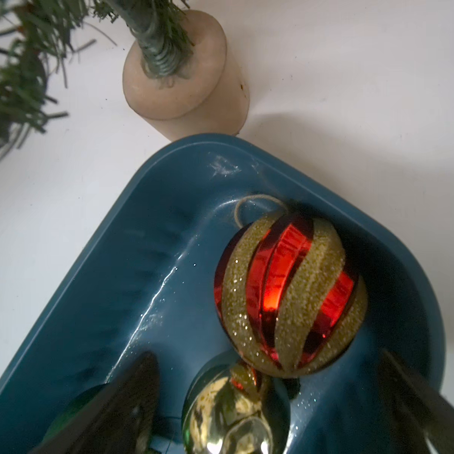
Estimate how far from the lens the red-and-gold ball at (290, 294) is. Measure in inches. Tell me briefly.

The red-and-gold ball at (290, 294) sits 4.2 inches from the camera.

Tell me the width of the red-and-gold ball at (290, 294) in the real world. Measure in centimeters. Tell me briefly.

The width across the red-and-gold ball at (290, 294) works out to 6.5 centimeters.

